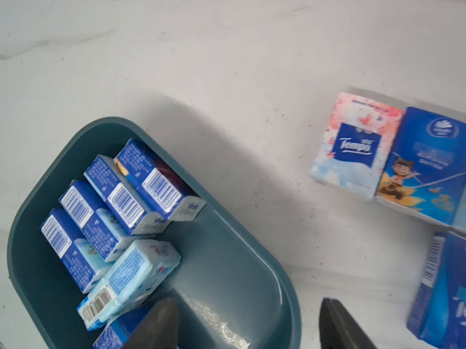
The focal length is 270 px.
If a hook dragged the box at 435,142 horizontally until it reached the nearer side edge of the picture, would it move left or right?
right

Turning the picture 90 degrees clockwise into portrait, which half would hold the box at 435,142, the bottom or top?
bottom

